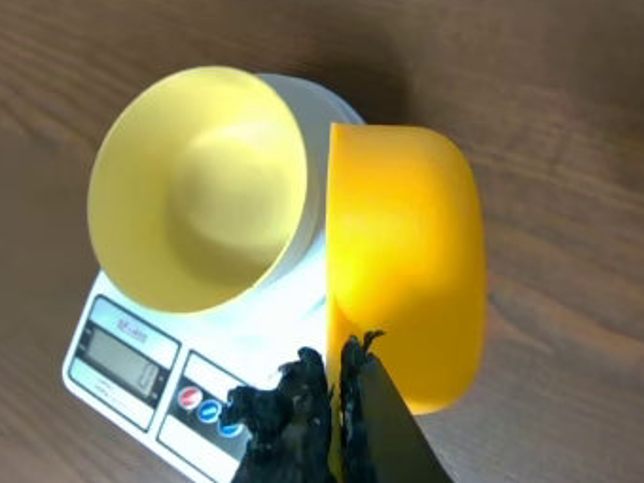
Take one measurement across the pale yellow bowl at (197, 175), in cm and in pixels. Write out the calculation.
Real size ≈ 11.7 cm
Edges: (197, 69), (197, 311)
Size in pixels = 311 − 69 = 242 px
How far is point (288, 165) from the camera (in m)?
0.308
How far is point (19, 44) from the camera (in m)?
0.476
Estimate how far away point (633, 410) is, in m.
0.276
